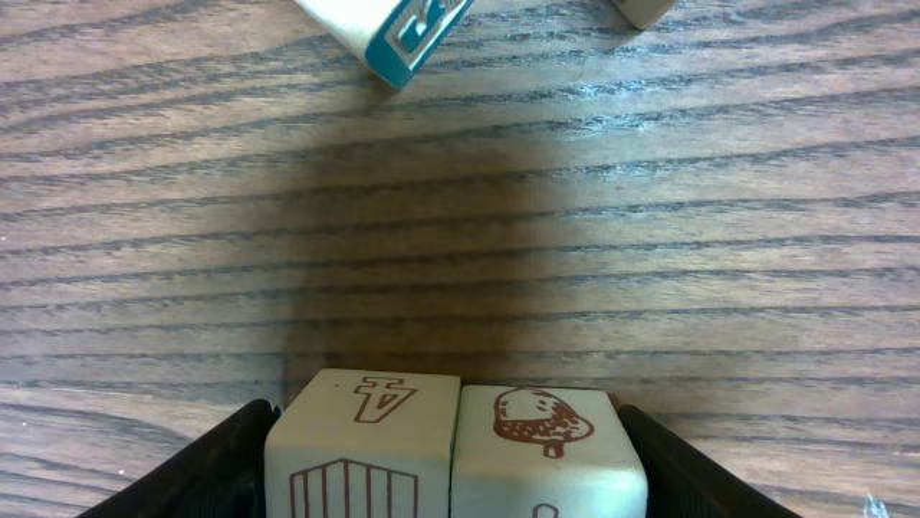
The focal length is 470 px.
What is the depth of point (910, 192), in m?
0.088
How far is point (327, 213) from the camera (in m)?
0.097
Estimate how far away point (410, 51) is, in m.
0.079
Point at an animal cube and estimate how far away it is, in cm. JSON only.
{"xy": [360, 441], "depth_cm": 7.4}
